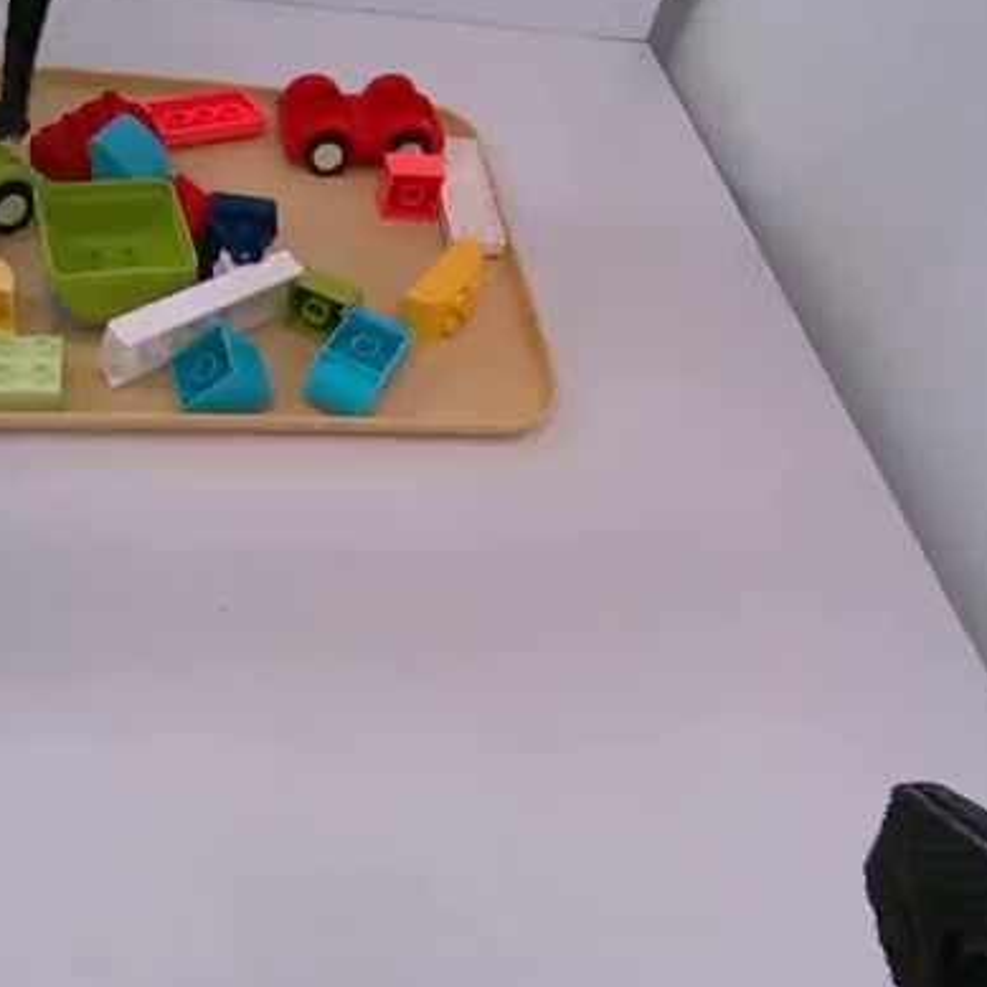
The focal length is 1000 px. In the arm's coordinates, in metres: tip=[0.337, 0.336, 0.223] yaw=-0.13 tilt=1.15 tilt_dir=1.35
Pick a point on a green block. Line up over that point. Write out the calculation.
Green block: pixel (320, 298)
Spot straight below the gripper: below the picture
Error right in the picture ≈ 0.006 m
Error up in the picture ≈ 0.342 m
Picture right, in the arm's axes = (cos(yaw), sin(yaw)) = (cos(-0.13), sin(-0.13)) = (0.992, -0.130)
Picture up, in the arm's axes = (-sin(yaw), cos(yaw)) = (0.130, 0.992)
Move = error right × picture right + error up × picture up = 0.006 × (0.992, -0.130) + 0.342 × (0.130, 0.992) = (0.050, 0.338) m
Goal = tip + move = (0.337, 0.336) + (0.050, 0.338) = (0.387, 0.674) m
Length of the move = √(0.050² + 0.338²) = 0.342 m
Lined up before moving (within 0.02 m)? 0.342 ≥ 0.02, so no
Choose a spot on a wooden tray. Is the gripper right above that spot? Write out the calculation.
Wooden tray: pixel (483, 381)
Spot straight below the gripper: below the picture
Error right in the picture ≈ 0.093 m
Error up in the picture ≈ 0.326 m
Picture right, in the arm's axes = (cos(yaw), sin(yaw)) = (cos(-0.13), sin(-0.13)) = (0.992, -0.130)
Picture up, in the arm's axes = (-sin(yaw), cos(yaw)) = (0.130, 0.992)
Move = error right × picture right + error up × picture up = 0.093 × (0.992, -0.130) + 0.326 × (0.130, 0.992) = (0.135, 0.311) m
Goal = tip + move = (0.337, 0.336) + (0.135, 0.311) = (0.472, 0.647) m
Length of the move = √(0.135² + 0.311²) = 0.339 m
Lined up (within 0.02 m)? 0.339 ≥ 0.02, so no
